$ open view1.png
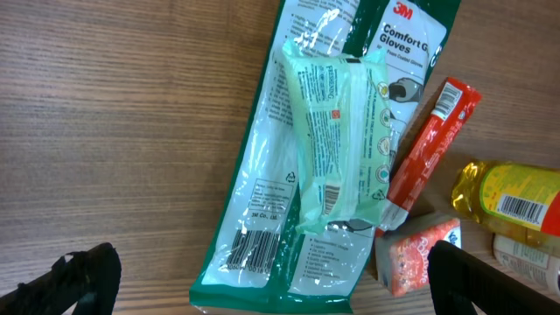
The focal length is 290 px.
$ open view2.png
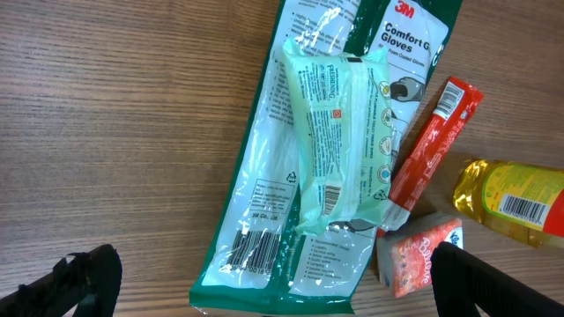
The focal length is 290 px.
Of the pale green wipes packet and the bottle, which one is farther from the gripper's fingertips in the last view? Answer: The bottle
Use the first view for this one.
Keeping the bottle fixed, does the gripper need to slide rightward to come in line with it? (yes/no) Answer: Yes
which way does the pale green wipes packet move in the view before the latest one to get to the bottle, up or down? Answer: Down
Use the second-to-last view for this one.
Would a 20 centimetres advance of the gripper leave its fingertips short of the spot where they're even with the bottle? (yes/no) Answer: No
